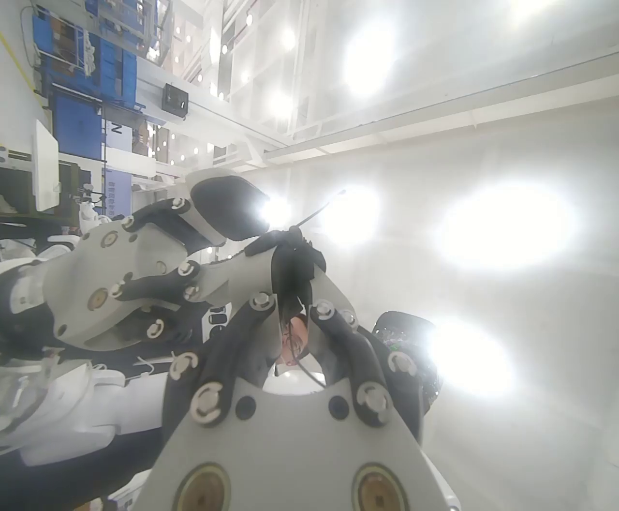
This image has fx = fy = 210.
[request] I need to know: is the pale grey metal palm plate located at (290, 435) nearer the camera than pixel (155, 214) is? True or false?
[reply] True
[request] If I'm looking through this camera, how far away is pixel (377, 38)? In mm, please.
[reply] Around 2418 mm
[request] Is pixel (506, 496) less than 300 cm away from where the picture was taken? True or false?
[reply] True
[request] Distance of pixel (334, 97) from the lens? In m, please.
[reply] Around 2.898 m
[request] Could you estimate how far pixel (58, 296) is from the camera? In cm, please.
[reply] Around 12.0 cm
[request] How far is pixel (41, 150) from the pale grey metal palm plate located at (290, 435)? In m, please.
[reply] Around 1.237 m
